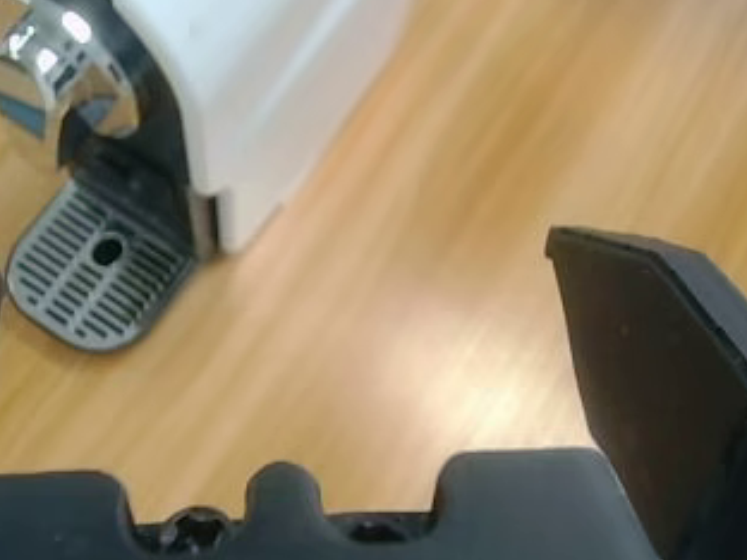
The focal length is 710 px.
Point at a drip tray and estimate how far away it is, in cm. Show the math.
Position in the image: (92, 274)
Opposite edges: (28, 235), (156, 315)
Apparent size = sqrt((156 - 28)^2 + (315 - 235)^2) = 151 px
Real size ≈ 7.9 cm
Distance from the camera = focal length * real size / apparent size = 710 * 7.9 / 151 = 37.1 cm
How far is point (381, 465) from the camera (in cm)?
37.3
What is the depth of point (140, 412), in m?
0.372
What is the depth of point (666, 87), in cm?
44.4
